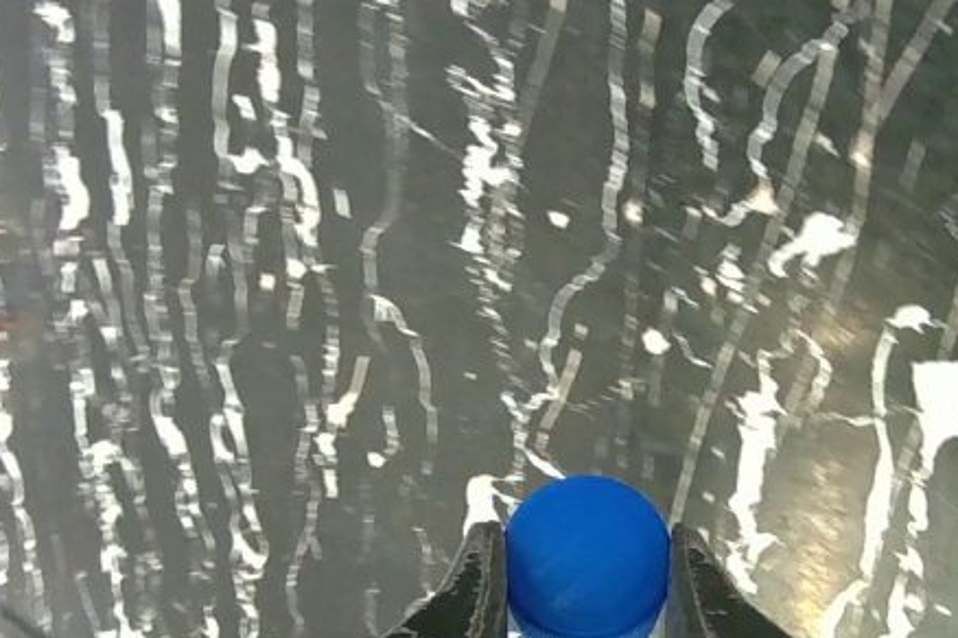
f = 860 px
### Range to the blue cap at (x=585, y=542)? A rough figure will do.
14 centimetres.

